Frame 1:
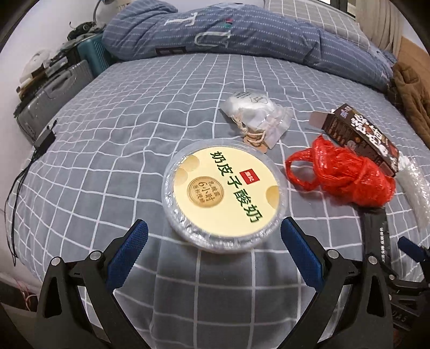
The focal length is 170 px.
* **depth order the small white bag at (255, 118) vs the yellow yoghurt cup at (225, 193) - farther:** The small white bag
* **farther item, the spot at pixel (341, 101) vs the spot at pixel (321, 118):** The spot at pixel (341, 101)
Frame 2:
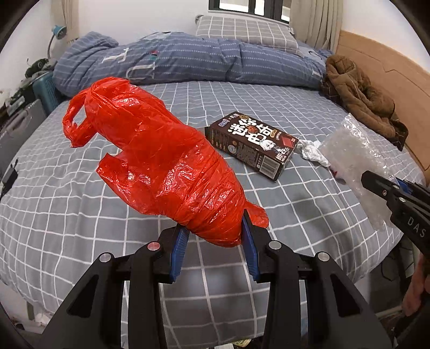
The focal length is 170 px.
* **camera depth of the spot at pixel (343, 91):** 58.1 centimetres
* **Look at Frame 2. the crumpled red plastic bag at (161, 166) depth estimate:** 9.3 centimetres
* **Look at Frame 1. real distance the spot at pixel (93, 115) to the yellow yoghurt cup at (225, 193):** 40.2 centimetres
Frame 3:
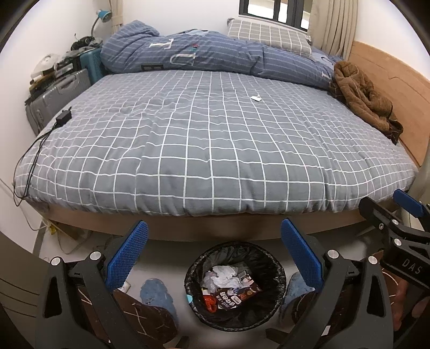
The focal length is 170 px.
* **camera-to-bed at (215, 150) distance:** 32.4 centimetres
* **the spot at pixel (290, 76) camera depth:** 81.5 centimetres
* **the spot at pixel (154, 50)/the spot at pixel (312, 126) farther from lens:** The spot at pixel (154, 50)
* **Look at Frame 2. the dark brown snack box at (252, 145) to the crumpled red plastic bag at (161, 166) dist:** 19.4 centimetres
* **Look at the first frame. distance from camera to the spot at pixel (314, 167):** 14.7 centimetres
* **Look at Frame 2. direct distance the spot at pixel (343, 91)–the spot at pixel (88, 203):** 108.3 centimetres
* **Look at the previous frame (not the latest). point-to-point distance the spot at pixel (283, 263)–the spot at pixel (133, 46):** 91.5 centimetres
